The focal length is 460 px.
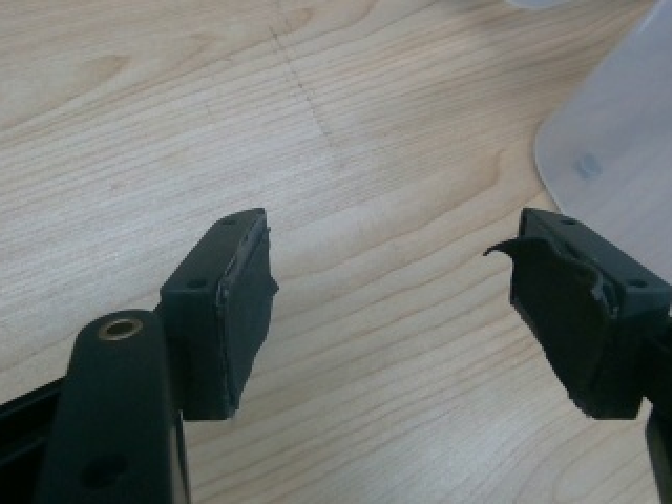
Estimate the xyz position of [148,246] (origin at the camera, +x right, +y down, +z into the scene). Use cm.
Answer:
(-6.8, -0.2, 16.9)

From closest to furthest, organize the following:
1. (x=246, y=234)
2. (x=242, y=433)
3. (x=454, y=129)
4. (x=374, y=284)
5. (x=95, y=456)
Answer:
(x=95, y=456), (x=246, y=234), (x=242, y=433), (x=374, y=284), (x=454, y=129)

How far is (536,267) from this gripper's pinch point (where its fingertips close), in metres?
0.033

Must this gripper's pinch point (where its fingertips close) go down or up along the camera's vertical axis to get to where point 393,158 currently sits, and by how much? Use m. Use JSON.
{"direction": "up", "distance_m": 0.047}

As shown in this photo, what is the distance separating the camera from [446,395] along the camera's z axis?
0.546ft

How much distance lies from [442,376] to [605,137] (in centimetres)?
10.8

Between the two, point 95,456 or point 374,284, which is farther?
point 374,284

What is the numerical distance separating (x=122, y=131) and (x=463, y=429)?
17.1cm

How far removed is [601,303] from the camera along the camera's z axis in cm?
7.6

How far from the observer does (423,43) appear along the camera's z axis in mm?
213

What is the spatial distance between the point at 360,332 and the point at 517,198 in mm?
92

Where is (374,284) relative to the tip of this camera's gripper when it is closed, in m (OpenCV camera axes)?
(0.000, 0.005, 0.063)

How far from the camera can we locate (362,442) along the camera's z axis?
0.158 metres

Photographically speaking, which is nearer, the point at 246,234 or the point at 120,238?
the point at 246,234

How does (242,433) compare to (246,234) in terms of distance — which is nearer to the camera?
(246,234)

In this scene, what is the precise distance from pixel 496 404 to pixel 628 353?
0.101 meters

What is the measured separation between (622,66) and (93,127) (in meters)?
0.194

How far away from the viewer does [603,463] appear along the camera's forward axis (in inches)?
6.56

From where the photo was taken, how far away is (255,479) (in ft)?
0.494

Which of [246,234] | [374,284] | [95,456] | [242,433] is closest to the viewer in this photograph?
[95,456]

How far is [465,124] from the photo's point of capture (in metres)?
0.203

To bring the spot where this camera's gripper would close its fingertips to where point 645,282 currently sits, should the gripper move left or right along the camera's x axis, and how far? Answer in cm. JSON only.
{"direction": "right", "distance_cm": 3.7}

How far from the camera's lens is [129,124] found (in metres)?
0.182

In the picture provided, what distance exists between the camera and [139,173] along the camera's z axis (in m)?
0.176

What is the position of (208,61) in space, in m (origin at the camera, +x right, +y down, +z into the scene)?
(-0.053, -0.080, 0.195)

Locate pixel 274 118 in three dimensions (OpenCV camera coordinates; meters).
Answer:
(-0.026, -0.055, 0.191)

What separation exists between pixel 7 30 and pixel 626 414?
24.2 centimetres
